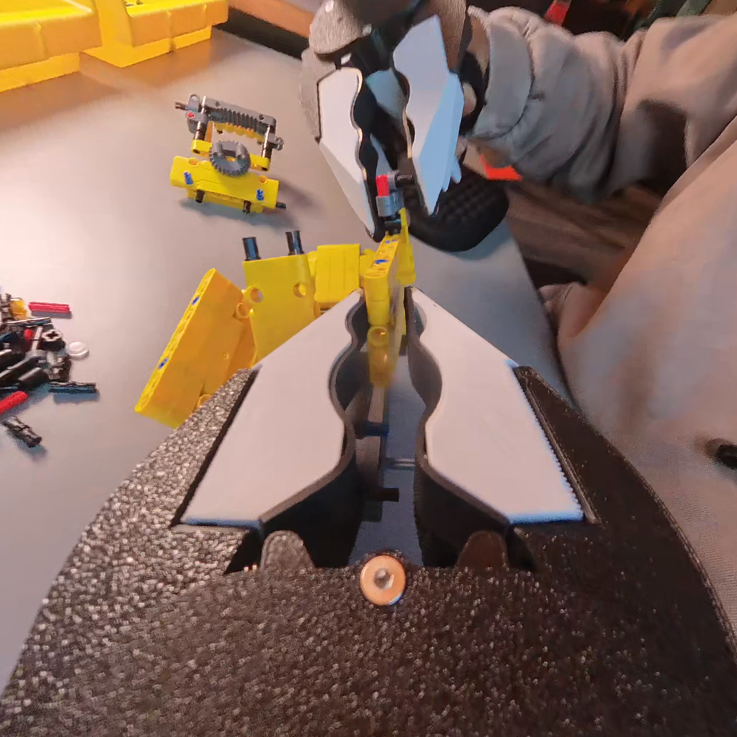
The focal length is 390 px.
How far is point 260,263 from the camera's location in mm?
136

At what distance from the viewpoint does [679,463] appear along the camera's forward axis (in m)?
0.19

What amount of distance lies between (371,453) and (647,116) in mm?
383

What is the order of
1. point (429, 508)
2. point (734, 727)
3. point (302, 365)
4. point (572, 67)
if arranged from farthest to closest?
point (572, 67) > point (302, 365) > point (429, 508) > point (734, 727)

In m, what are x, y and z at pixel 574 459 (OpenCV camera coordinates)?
(0.039, 0.017, 0.073)

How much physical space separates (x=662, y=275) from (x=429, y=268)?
0.548ft

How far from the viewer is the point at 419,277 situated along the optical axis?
1.034 feet

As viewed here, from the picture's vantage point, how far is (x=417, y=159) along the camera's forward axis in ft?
0.50

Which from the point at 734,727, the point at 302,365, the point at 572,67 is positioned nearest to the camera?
the point at 734,727

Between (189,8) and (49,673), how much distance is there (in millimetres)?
568

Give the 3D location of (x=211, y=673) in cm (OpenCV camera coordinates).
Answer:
(-1.7, 3.4, 4.9)

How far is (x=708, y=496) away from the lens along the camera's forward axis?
0.18 meters

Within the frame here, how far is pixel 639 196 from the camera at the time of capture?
8.895 feet

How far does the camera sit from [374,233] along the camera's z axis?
0.550 feet

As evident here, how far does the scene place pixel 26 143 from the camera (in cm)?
27.4

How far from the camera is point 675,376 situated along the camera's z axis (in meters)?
0.20

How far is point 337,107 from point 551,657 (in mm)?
218

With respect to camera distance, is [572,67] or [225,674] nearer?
[225,674]

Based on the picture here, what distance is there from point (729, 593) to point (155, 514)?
0.23m

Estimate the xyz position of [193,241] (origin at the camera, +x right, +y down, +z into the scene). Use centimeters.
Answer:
(-11.7, -8.7, 26.5)

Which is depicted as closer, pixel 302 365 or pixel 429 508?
pixel 429 508

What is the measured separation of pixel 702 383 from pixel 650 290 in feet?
0.21
